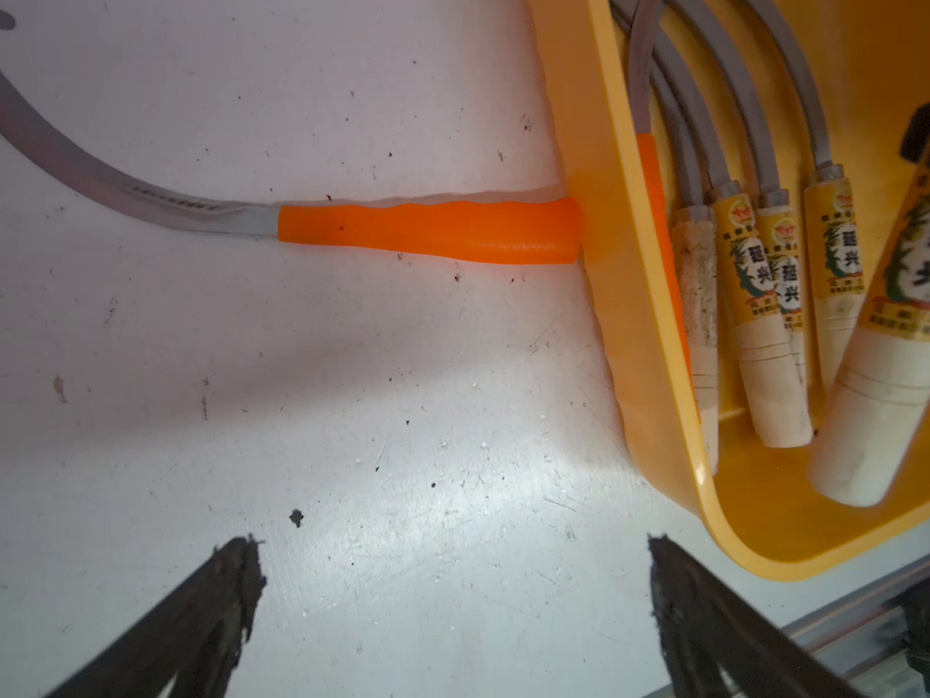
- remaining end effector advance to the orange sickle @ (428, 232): 13 cm
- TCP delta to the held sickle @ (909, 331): Right by 17 cm, then up by 3 cm, then forward by 6 cm
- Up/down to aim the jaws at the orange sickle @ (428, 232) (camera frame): Up
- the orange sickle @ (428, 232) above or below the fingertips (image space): Above
